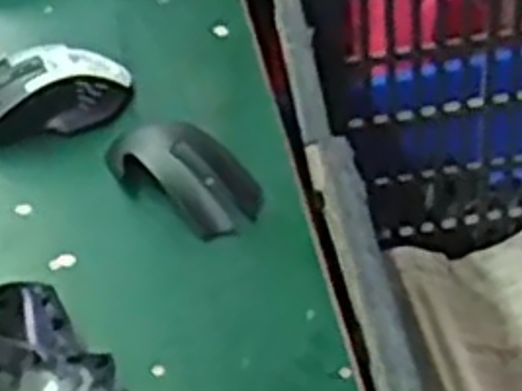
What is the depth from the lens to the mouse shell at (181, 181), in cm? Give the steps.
Edges: (124, 133), (256, 220)
Actual span across the line of sight ≈ 10.1 cm
Apparent span = sqrt((256 - 124)^2 + (220 - 133)^2) = 158 px
Focal length ≈ 1160 px
Distance from the camera = focal length * actual span / apparent span = 1160 * 10.1 / 158 = 74.2 cm
